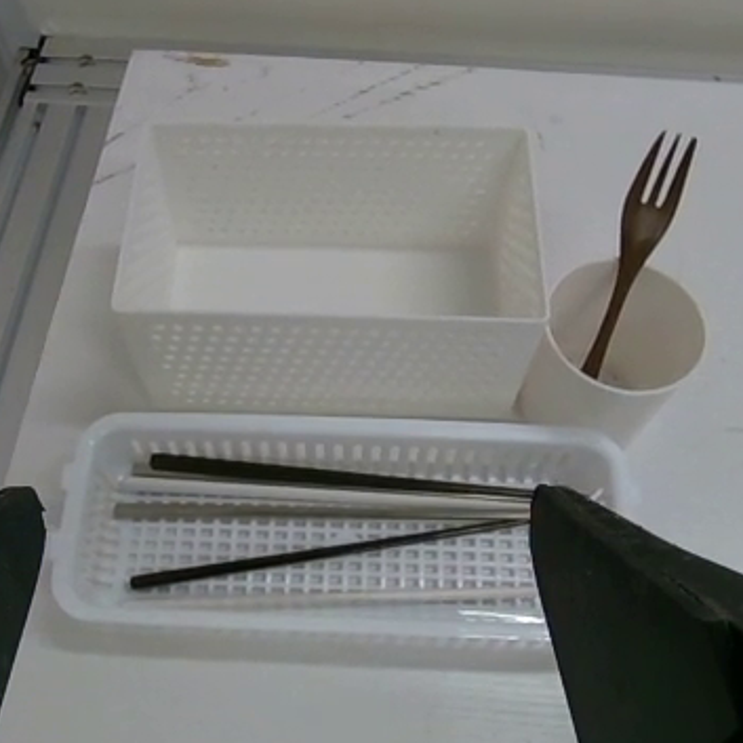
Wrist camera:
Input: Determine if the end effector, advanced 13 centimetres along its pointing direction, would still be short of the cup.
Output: yes
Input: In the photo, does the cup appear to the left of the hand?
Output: no
